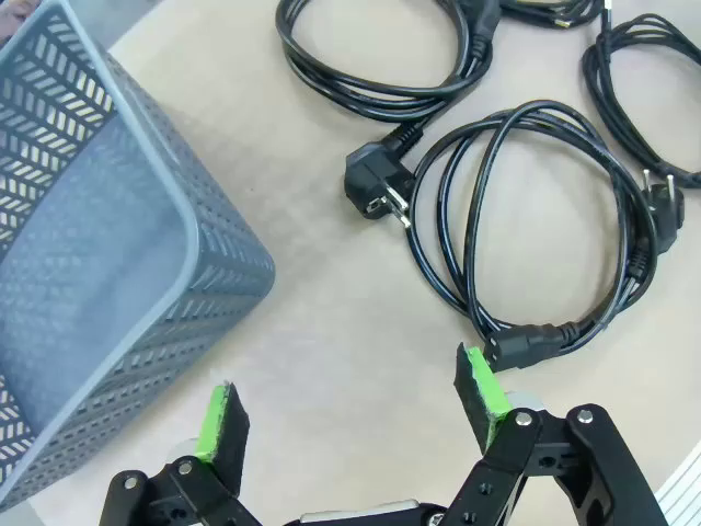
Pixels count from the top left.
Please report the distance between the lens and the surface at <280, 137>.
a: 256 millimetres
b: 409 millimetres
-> a
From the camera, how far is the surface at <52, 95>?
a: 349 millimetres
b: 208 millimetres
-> b
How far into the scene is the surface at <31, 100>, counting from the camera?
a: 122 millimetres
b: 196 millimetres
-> b
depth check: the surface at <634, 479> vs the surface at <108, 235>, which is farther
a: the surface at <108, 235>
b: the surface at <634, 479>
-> a
